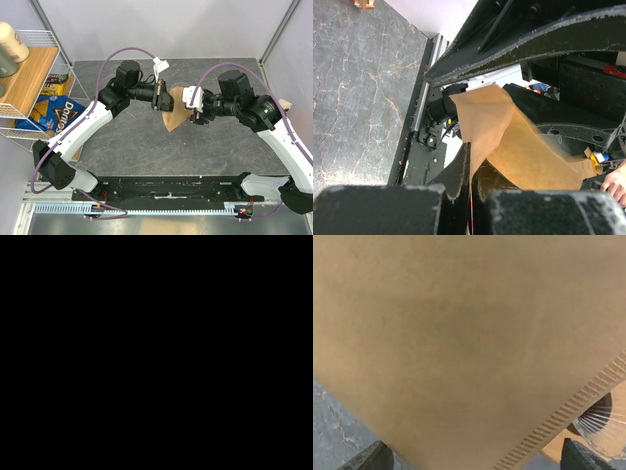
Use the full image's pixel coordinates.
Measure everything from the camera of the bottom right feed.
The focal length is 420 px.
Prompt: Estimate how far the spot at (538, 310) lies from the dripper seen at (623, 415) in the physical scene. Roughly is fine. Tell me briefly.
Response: Somewhere around 31 cm.

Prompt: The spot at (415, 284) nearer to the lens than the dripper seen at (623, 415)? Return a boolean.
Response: true

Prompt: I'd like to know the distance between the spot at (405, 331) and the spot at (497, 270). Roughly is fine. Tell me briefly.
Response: Approximately 3 cm.

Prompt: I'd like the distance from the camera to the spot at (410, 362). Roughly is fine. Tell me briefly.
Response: It's 12 cm away.

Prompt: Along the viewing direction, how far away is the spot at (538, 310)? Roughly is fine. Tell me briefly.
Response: 11 cm or so.

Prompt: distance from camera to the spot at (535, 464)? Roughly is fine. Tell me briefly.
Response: Maybe 51 cm.

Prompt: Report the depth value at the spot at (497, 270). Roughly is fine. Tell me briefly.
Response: The camera is 11 cm from the spot at (497, 270).

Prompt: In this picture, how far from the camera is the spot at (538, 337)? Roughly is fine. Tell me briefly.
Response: It's roughly 11 cm from the lens.

